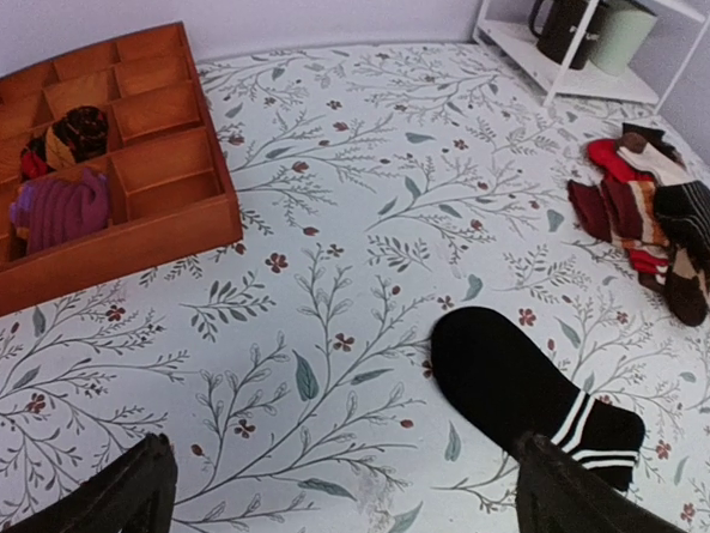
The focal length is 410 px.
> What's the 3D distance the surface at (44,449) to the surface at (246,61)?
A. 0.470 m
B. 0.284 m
A
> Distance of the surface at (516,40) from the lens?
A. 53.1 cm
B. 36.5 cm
A
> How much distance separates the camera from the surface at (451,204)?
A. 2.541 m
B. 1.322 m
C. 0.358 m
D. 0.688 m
C
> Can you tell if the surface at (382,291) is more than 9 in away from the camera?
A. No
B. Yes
B
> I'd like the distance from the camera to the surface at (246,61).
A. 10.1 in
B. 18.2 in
B
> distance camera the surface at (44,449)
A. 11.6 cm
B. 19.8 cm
B
